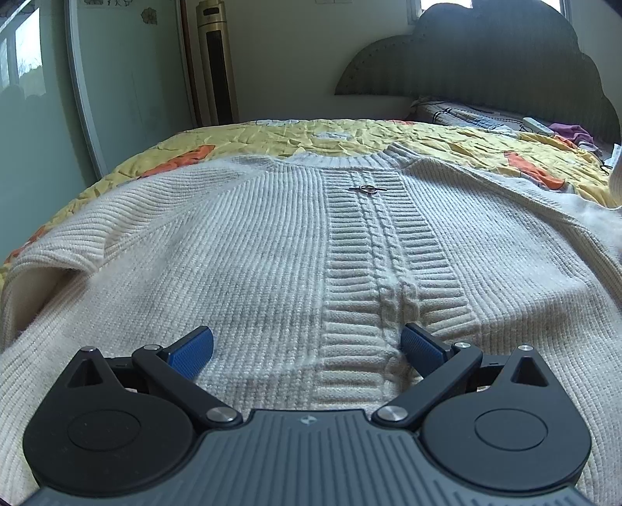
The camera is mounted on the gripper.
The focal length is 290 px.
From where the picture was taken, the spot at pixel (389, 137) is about 47.0 centimeters away.
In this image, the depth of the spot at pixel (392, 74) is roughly 111.6 centimeters.
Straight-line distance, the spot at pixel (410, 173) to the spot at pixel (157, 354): 29.8 centimeters.
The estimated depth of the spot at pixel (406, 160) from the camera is 31.3 centimeters.
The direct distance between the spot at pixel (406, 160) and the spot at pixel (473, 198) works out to 9.7 centimeters.
